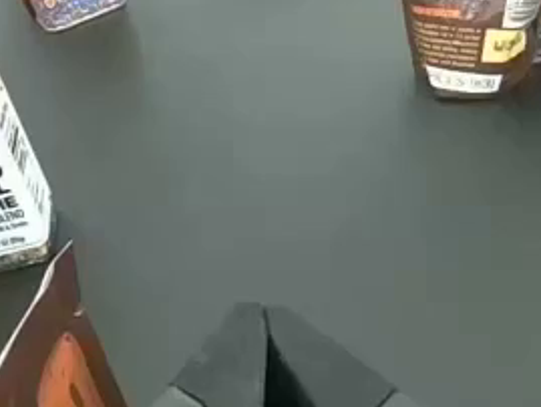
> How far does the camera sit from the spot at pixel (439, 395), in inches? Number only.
8.1
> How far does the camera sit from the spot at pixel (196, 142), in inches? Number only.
13.2
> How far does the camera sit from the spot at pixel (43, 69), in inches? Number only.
17.1
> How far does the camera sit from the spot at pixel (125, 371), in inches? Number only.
9.0
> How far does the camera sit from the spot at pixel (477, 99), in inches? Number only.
12.8
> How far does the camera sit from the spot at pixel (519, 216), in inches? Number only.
10.2
